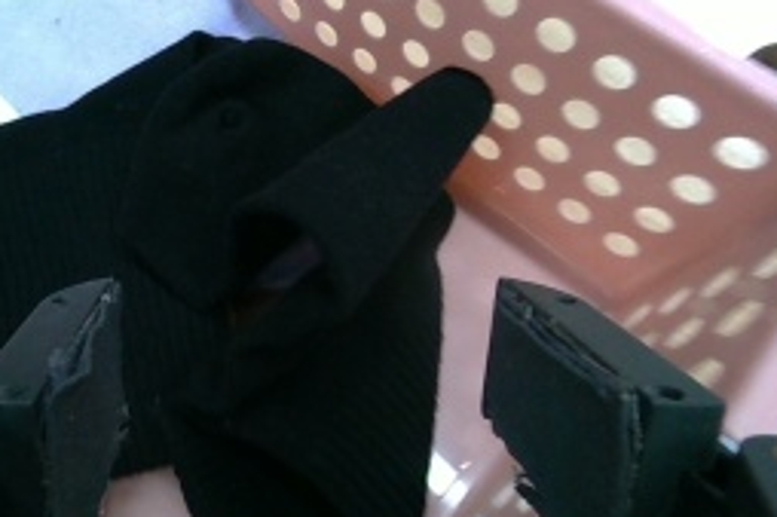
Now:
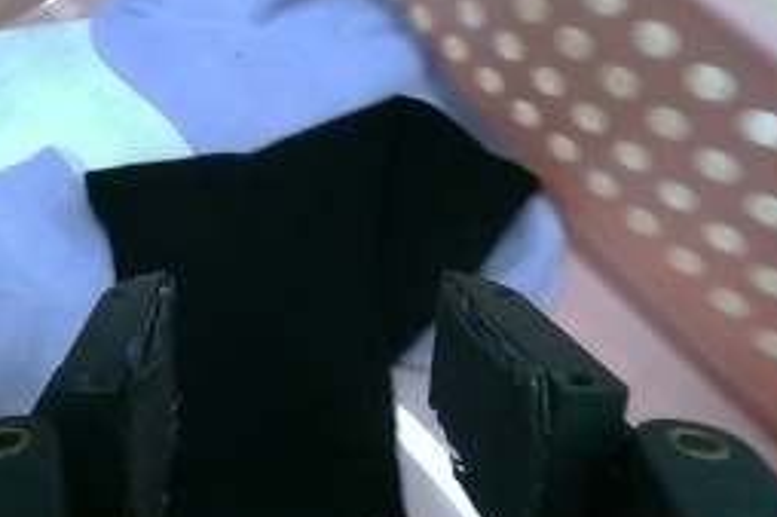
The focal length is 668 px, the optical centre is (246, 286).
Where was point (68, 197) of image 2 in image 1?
out of view
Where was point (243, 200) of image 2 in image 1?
[62, 152]
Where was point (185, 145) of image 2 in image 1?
[12, 111]
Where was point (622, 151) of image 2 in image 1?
[406, 50]
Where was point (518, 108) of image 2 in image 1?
[321, 30]
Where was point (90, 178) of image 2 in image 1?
out of view
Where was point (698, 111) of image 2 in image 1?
out of view
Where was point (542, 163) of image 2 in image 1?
[353, 80]
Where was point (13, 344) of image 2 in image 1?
out of view
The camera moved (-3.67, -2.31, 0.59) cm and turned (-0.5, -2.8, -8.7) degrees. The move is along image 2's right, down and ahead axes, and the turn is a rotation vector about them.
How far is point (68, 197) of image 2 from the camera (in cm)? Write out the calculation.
Match in image 1: out of view, so can't triangulate
Depth ~ 20.4 cm
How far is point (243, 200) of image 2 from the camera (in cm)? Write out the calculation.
Match in image 1: (62, 152)
Lens distortion: small
Corrected for the turn = (62, 152) rotated by (0.5, 2.8, 8.7) degrees = (119, 124)
Parallax in x = 119 - 243 = -124 px
Pixels from centre = 119 - 246 = -127 px
Depth = (focal length * move right - pixels from centre * move ahead) / parallax = (668 * (-3.67) - (-127) * 0.59) / (-124) = (-2451.56 - (-74.93)) / (-124) = -2376.63 / (-124) = 19.2 cm
